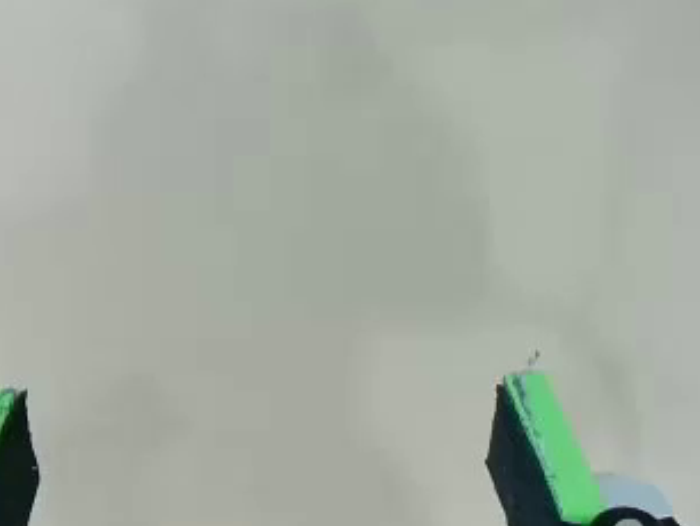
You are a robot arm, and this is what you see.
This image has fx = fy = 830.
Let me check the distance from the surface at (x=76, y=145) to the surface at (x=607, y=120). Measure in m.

about 0.165 m

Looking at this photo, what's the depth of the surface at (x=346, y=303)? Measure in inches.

about 9.6 in

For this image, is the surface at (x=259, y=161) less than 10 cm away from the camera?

no

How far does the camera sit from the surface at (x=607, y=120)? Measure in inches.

about 9.7 in

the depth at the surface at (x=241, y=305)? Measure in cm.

about 24.5 cm

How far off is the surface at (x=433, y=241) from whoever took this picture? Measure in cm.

about 24.5 cm

